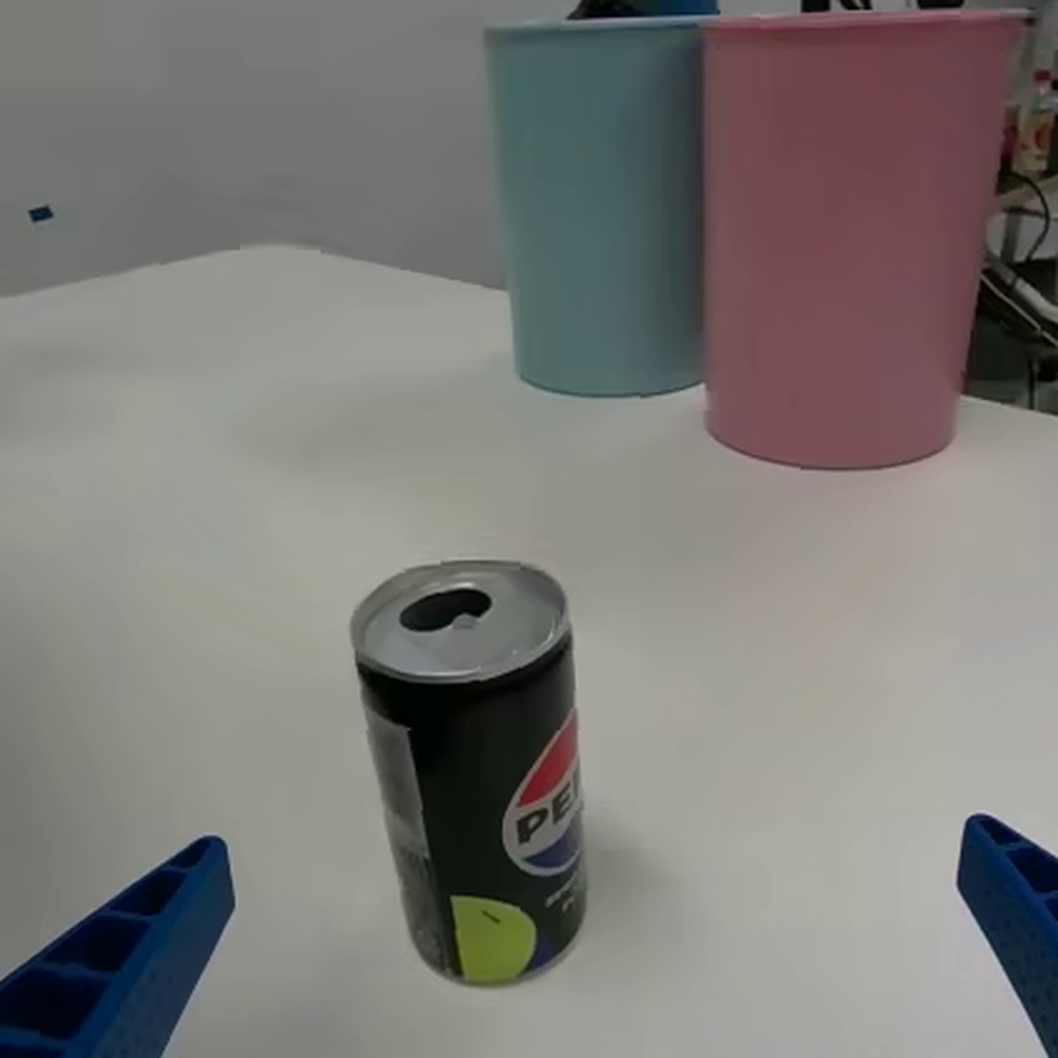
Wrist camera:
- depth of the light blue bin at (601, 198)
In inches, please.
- Roughly 23.4 inches
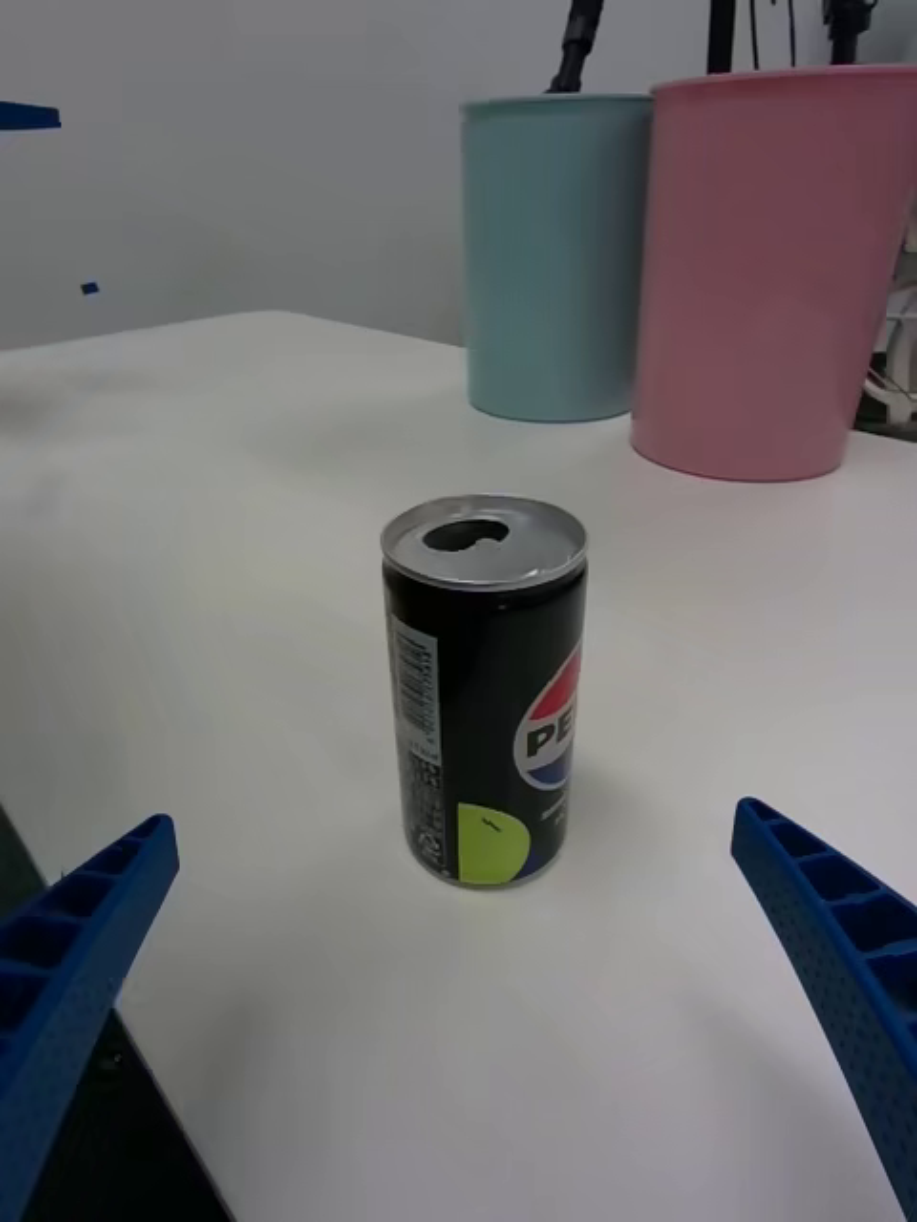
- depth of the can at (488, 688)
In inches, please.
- Roughly 7.2 inches
